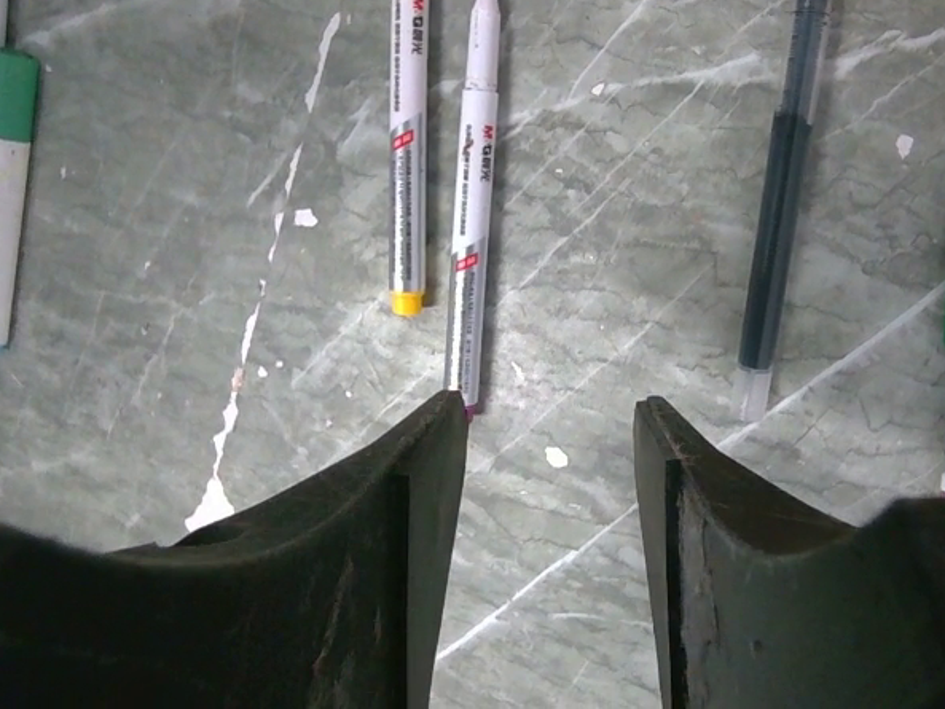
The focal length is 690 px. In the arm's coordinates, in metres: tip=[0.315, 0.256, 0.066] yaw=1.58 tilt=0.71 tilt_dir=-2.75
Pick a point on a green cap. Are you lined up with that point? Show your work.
Green cap: at (11, 97)
Where the gripper would land if lowered vertically: (618, 347)
Gap right in the picture ≈ -0.217 m
Gap up in the picture ≈ 0.077 m
Picture right, in the arm's axes = (cos(yaw), sin(yaw)) = (cos(1.58), sin(1.58)) = (-0.009, 1.000)
Picture up, in the arm's axes = (-sin(yaw), cos(yaw)) = (-1.000, -0.009)
Move = gap right * picture right + gap up * picture up = -0.217 * (-0.009, 1.000) + 0.077 * (-1.000, -0.009) = (-0.075, -0.218) m
Goal = tip + move = (0.315, 0.256) + (-0.075, -0.218) = (0.240, 0.038) m
Distance to move = sqrt((-0.075)^2 + (-0.218)^2) = 0.231 m
Lined up (within 0.02 m)? 0.231 >= 0.02, so no
